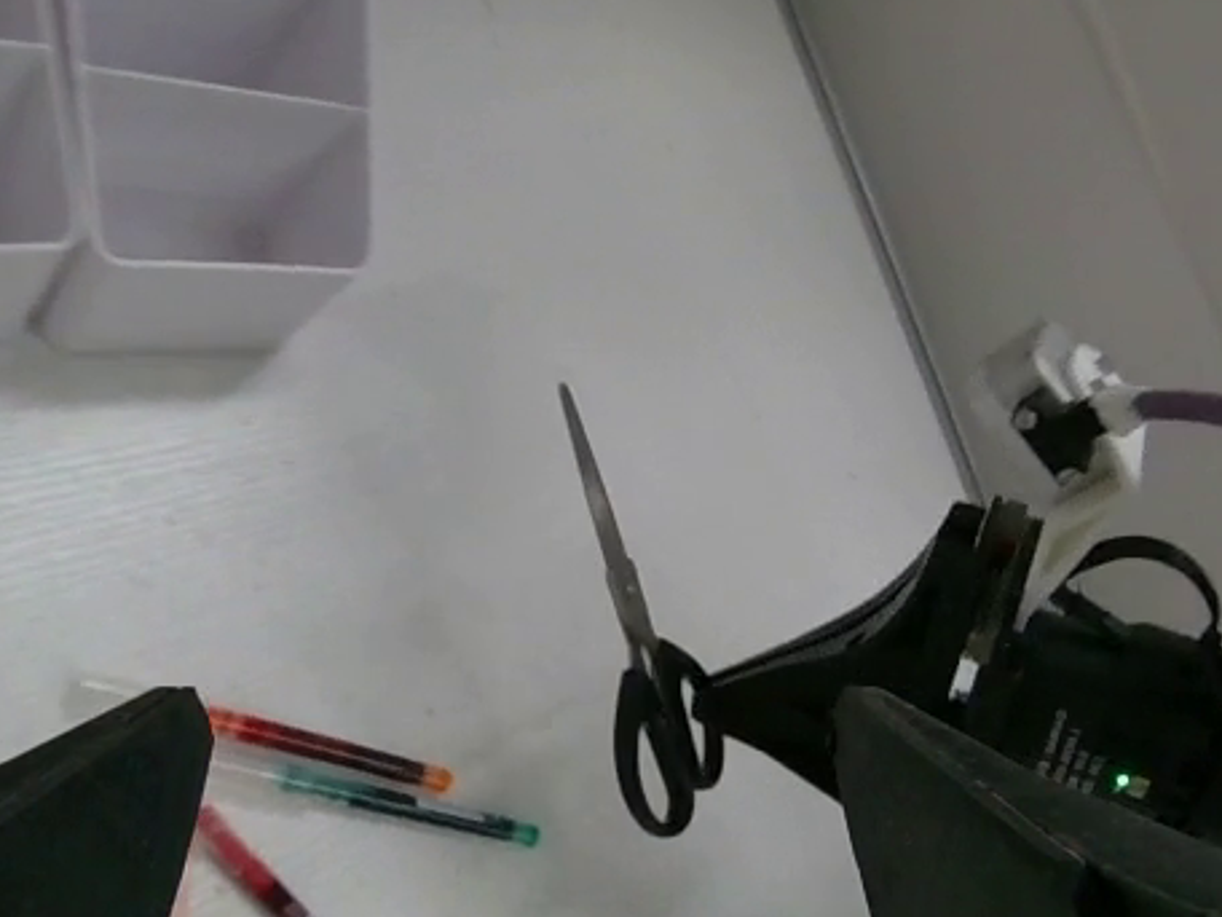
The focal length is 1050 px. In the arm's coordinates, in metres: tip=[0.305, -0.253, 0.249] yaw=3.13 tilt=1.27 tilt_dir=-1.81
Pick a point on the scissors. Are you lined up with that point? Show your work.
Scissors: at (663, 671)
Spot straight below the gripper: (99, 831)
Gap right in the image ≈ 0.155 m
Gap up in the image ≈ 0.055 m
Image right, in the arm's axes = (cos(yaw), sin(yaw)) = (cos(3.13), sin(3.13)) = (-1.000, 0.012)
Image up, in the arm's axes = (-sin(yaw), cos(yaw)) = (-0.012, -1.000)
Move = gap right × image right + gap up × image up = 0.155 × (-1.000, 0.012) + 0.055 × (-0.012, -1.000) = (-0.156, -0.053) m
Target = tip + move = (0.305, -0.253) + (-0.156, -0.053) = (0.149, -0.306) m
Length of the move = √((-0.156)² + (-0.053)²) = 0.165 m
Lined up (within 0.02 m)? 0.165 ≥ 0.02, so no
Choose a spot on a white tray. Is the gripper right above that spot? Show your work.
White tray: at (215, 44)
Spot straight below the gripper: (99, 831)
Gap right in the image ≈ -0.009 m, ignoring height (the point only appears right of the landing spot because of the viewpoint)
Gap up in the image ≈ 0.263 m
Image right, in the arm's axes = (cos(yaw), sin(yaw)) = (cos(3.13), sin(3.13)) = (-1.000, 0.012)
Image up, in the arm's axes = (-sin(yaw), cos(yaw)) = (-0.012, -1.000)
Move = gap right × image right + gap up × image up = -0.009 × (-1.000, 0.012) + 0.263 × (-0.012, -1.000) = (0.006, -0.263) m
Target = tip + move = (0.305, -0.253) + (0.006, -0.263) = (0.311, -0.516) m
Length of the move = √(0.006² + (-0.263)²) = 0.263 m
Lined up (within 0.02 m)? 0.263 ≥ 0.02, so no
